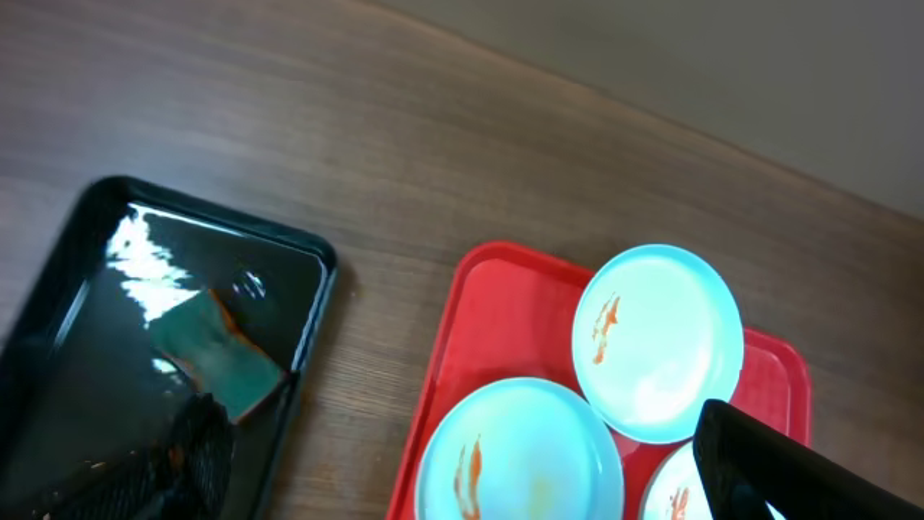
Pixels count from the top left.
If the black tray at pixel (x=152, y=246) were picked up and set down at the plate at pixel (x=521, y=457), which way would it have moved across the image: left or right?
right

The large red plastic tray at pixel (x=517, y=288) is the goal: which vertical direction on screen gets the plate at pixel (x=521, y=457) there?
up

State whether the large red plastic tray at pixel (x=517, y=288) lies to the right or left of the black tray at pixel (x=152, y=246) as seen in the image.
right

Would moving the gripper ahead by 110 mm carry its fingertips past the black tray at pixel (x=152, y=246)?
no

